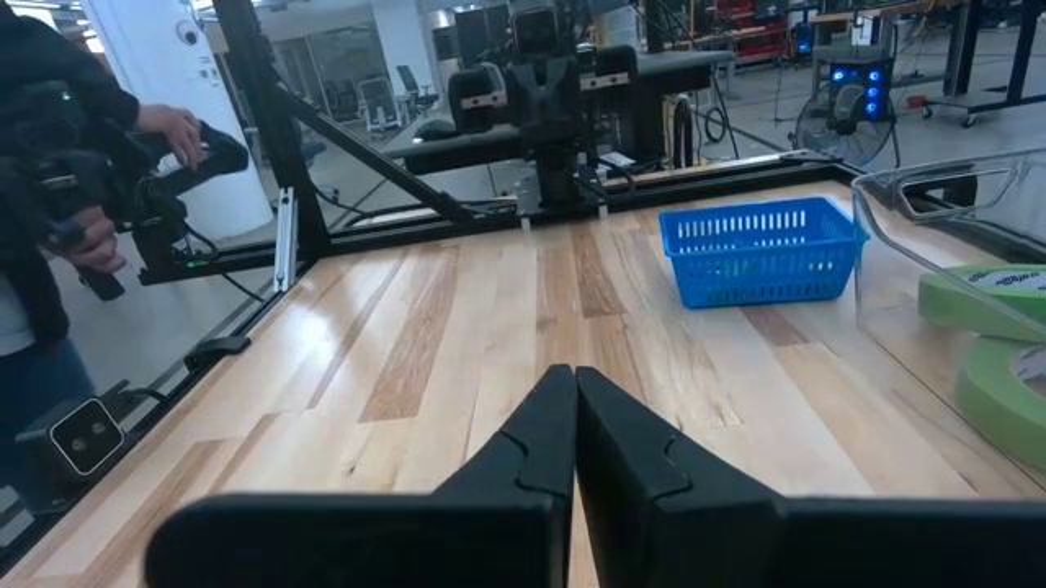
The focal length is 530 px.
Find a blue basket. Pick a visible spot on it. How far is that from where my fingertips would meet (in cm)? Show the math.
Where the fingertips would meet: at (575, 387), depth ≈ 10.9 cm
Blue basket: at (768, 252), depth ≈ 42.1 cm
Forward = object depth − fingertip depth = 42.1 − 10.9 = 31.2 cm
Right of the fingertips ≈ 18.5 cm
Down from the fingertips ≈ -5.4 cm
Straight-line distance = √(forward² + right² + down²) = √(31.2² + 18.5² + (-5.4)²) = 36.7 cm
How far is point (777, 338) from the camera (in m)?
0.396
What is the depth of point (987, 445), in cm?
26.8
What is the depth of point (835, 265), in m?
0.417
